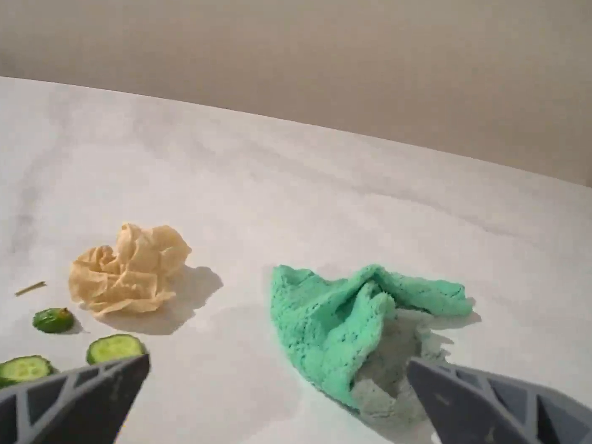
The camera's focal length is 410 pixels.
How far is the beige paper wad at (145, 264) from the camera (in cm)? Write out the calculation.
Actual size ≈ 7.4 cm
Edge pixels: (82, 309), (182, 238)
Apparent size = √((182 − 82)² + (309 − 238)²) = 123 px
Distance = focal length × actual size ÷ apparent size = 410 × 7.4 ÷ 123 = 24.7 cm
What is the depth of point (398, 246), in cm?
37.1
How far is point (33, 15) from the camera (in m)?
0.89
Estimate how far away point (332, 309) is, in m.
0.24
